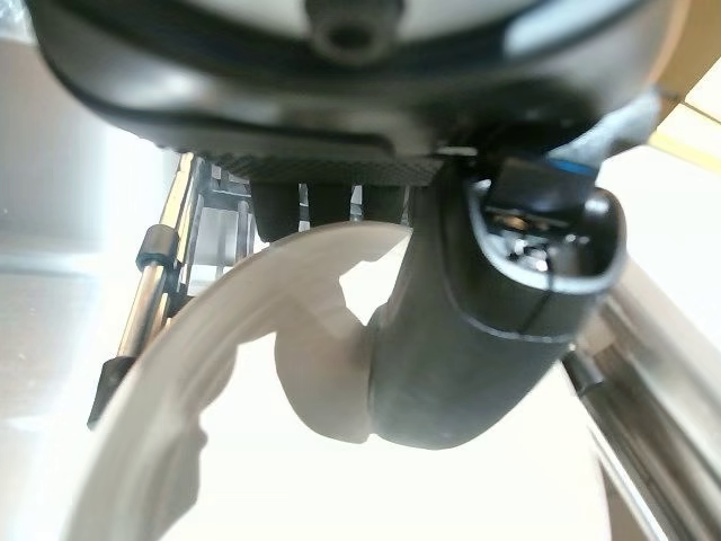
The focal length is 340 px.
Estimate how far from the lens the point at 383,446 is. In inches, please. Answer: Somewhere near 4.1 inches.
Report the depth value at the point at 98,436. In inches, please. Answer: 3.0 inches, roughly.
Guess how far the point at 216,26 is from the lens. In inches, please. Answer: Maybe 1.6 inches.
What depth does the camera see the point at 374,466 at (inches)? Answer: About 4.0 inches from the camera.
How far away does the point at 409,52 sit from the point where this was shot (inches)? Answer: The point at 409,52 sits about 1.8 inches away.
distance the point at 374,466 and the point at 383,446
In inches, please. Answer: Roughly 0.2 inches.
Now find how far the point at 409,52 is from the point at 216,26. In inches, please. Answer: Close to 0.9 inches.
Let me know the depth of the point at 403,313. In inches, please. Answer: About 2.7 inches from the camera.
